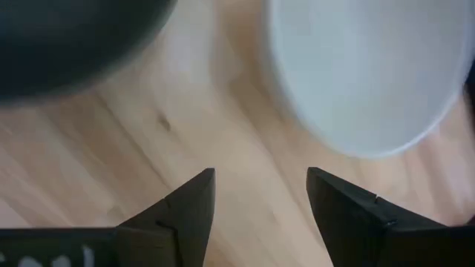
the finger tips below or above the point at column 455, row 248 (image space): Above.
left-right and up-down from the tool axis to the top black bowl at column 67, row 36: Left by 112 mm; up by 60 mm.
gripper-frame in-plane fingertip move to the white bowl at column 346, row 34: Right by 80 mm; up by 64 mm.
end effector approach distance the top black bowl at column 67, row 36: 56 mm.
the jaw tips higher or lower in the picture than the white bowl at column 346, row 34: Lower.
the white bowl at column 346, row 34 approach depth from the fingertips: 122 mm.
